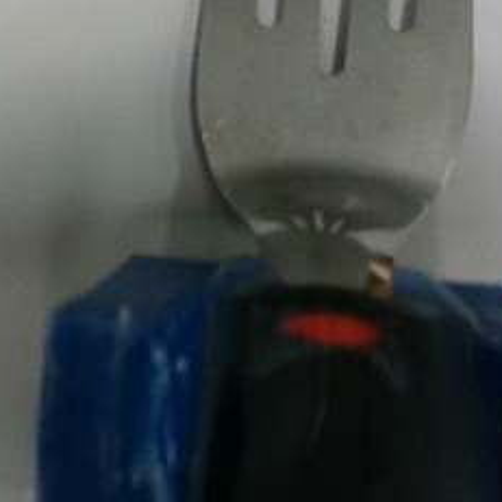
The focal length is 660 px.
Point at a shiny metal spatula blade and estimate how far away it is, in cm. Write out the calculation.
Pixel: (331, 140)
Edge pixels: (201, 133), (461, 133)
Apparent size = 461 − 201 = 260 px
True size ≈ 3.8 cm
Distance = focal length × true size / apparent size = 660 × 3.8 / 260 = 9.6 cm
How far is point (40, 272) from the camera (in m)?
0.105
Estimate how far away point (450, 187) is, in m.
0.103
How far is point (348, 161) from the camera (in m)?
0.094
